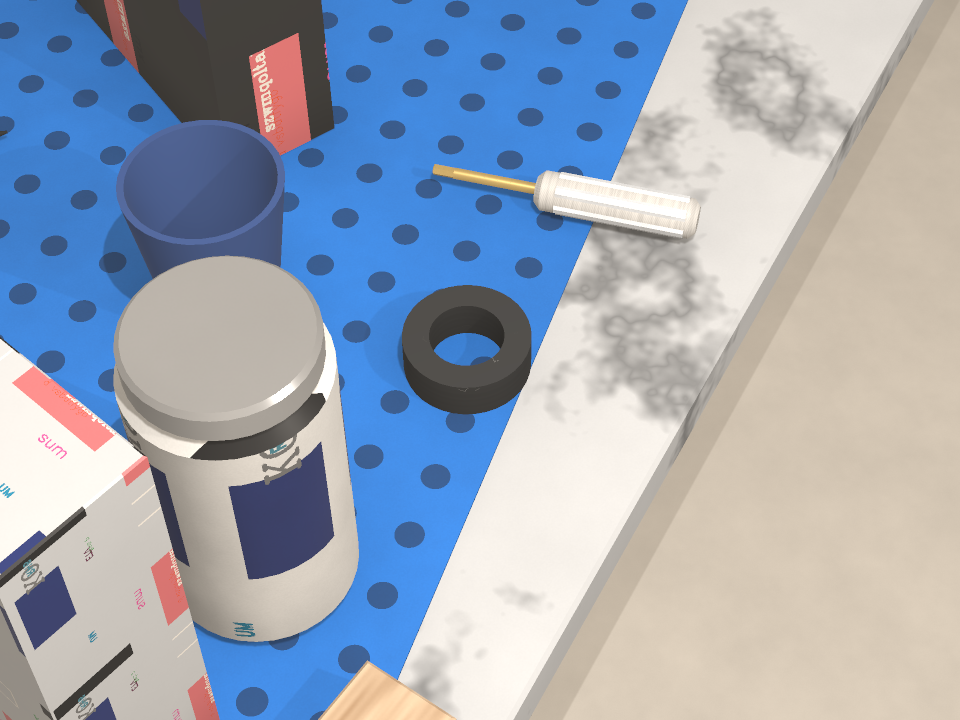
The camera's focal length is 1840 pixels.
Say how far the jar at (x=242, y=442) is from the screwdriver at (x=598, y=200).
roughly 27.3 cm

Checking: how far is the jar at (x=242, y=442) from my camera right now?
roughly 60.6 cm

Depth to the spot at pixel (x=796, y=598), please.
roughly 145.3 cm

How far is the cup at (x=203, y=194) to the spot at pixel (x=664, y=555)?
roughly 77.0 cm

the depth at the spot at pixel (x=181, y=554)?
roughly 66.7 cm

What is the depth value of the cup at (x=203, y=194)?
roughly 79.3 cm

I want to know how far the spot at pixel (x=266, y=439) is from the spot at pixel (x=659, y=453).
roughly 21.5 cm

